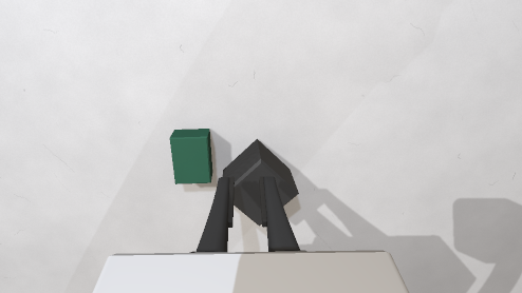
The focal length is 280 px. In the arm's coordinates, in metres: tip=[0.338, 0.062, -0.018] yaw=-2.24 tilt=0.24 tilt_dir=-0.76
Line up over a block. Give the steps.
Block: pixel (248, 175)
Where the gripper would land: (244, 144)
Error right in the image ≈ 0.002 m
Error up in the image ≈ -0.005 m
Image right, in the arm's axes = (cos(yaw), sin(yaw)) = (cos(-2.24), sin(-2.24)) = (-0.620, -0.784)
Image up, in the arm's axes = (-sin(yaw), cos(yaw)) = (0.784, -0.620)
Move = error right · image right + error up · image up = 0.002 · (-0.620, -0.784) + (-0.005) · (0.784, -0.620) = (-0.005, 0.002) m
Goal = tip + move = (0.338, 0.062) + (-0.005, 0.002) = (0.333, 0.064) m
Distance to move = √((-0.005)² + 0.002²) = 0.005 m
Lined up to begin with (within 0.02 m)? 0.005 < 0.02, so yes
